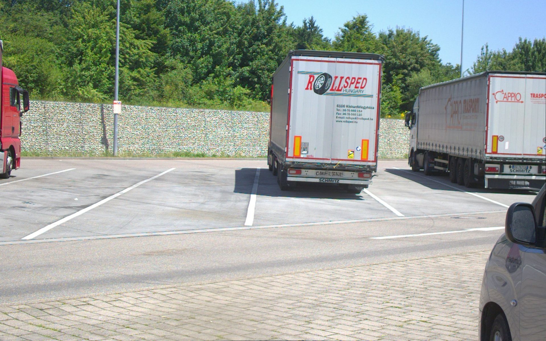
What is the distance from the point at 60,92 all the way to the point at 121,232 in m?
32.7

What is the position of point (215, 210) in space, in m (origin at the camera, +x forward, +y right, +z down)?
(21.86, -1.25, 0.98)

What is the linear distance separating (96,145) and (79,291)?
38.2 meters

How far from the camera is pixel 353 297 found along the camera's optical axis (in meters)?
9.18

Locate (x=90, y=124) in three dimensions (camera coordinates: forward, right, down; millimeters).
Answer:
(47471, -8798, -2069)

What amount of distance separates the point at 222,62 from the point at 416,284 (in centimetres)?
4826

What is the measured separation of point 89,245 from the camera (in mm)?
14833

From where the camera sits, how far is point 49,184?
1069 inches

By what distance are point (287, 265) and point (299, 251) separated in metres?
1.76

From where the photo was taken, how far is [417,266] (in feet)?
37.5

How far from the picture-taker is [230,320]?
7821mm

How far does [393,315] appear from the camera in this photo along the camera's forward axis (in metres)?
8.27

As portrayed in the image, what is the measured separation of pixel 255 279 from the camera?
10659 mm

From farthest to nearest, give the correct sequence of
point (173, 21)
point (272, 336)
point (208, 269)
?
1. point (173, 21)
2. point (208, 269)
3. point (272, 336)

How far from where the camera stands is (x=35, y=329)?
736cm

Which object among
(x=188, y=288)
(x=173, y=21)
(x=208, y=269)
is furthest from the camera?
(x=173, y=21)

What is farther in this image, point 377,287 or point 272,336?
point 377,287

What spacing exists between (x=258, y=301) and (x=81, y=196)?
15.9m

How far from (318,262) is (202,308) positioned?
15.1ft

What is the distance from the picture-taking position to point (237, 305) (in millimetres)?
8511

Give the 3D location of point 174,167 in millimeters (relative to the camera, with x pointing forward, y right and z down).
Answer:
(39892, -3975, 26)

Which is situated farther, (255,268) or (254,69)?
(254,69)

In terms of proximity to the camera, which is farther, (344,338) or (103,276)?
(103,276)
